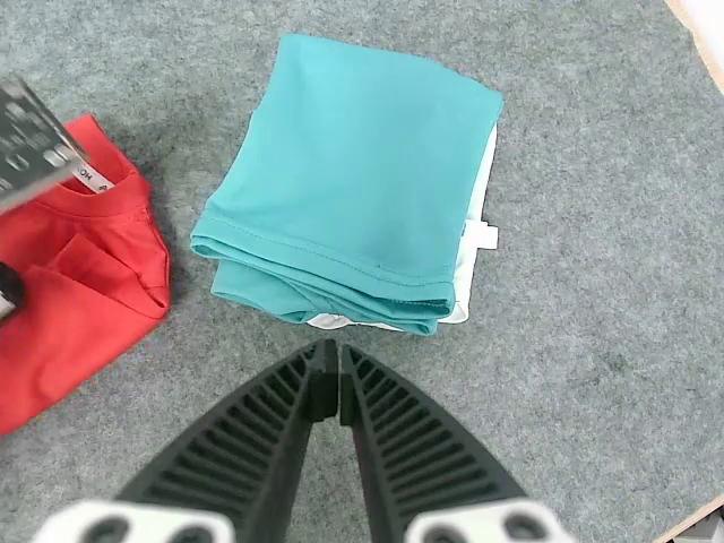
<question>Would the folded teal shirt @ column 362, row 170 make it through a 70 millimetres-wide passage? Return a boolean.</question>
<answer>false</answer>
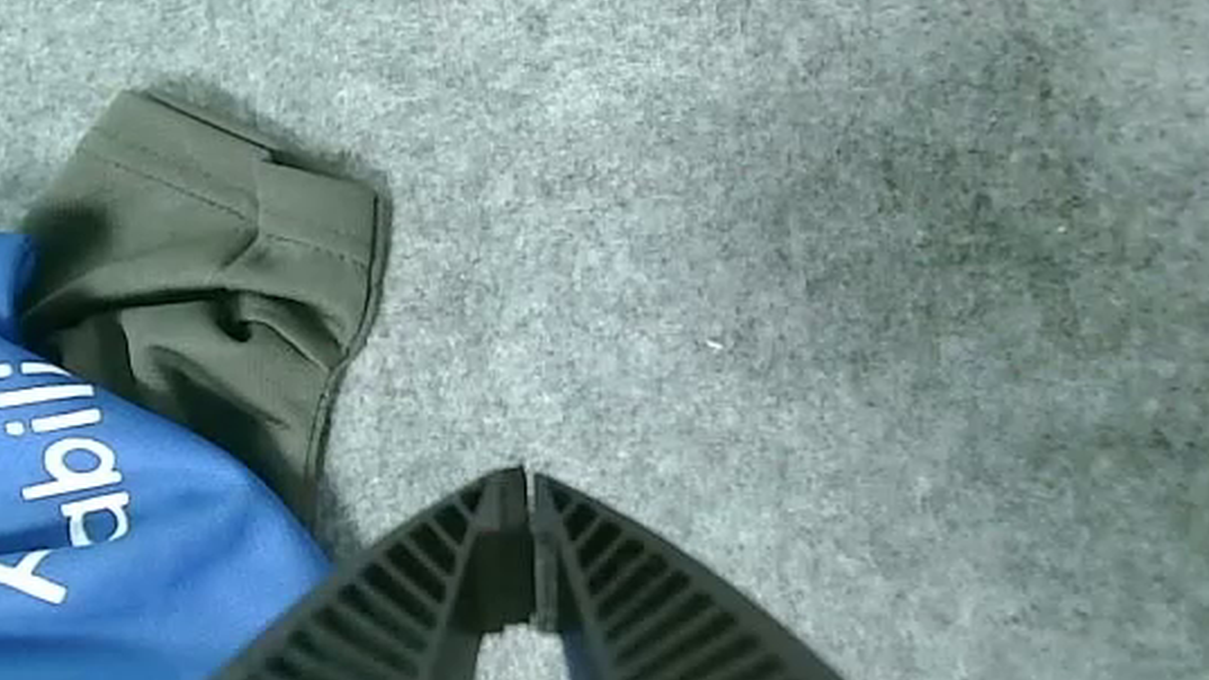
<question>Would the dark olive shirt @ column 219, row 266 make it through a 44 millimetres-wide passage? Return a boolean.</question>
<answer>false</answer>
